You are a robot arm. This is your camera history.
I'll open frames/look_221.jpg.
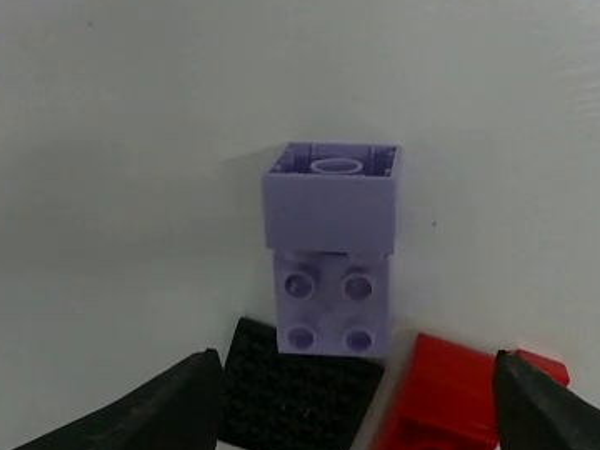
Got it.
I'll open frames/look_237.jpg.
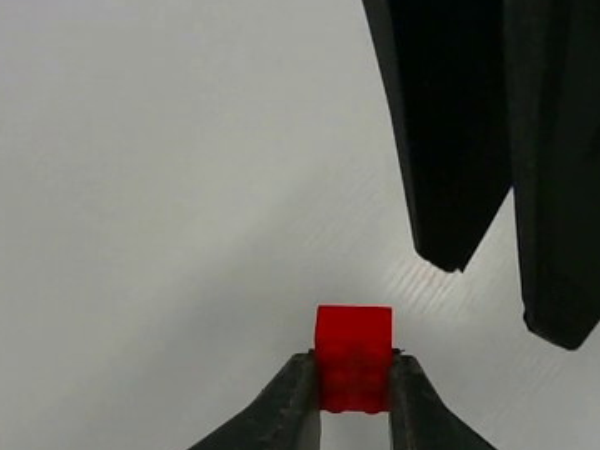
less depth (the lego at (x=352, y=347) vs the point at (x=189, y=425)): lego at (x=352, y=347)
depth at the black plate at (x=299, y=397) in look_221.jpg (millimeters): 208
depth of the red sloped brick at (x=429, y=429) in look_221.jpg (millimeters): 184
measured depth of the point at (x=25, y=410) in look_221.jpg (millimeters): 235
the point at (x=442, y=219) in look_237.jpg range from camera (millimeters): 157
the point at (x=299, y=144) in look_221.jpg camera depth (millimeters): 182
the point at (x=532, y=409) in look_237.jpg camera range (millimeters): 388
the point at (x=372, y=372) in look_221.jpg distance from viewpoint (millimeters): 200
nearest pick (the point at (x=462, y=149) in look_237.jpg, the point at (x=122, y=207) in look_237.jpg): point at (x=462, y=149) in look_237.jpg
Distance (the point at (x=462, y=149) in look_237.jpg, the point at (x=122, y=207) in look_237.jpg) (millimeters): 326
